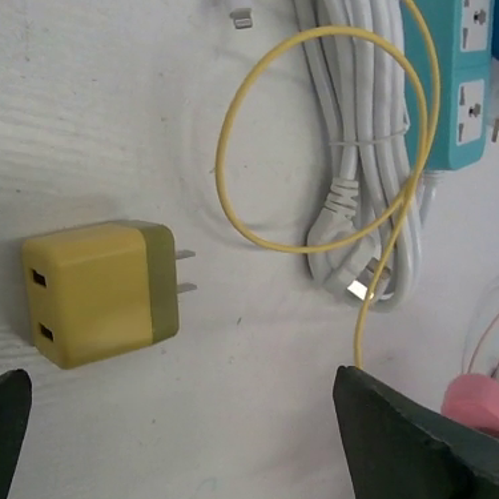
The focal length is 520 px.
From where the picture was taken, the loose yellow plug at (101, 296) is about 16 cm away.
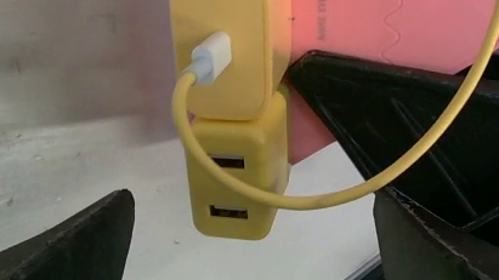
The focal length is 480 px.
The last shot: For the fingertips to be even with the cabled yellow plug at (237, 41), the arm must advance 2 cm.
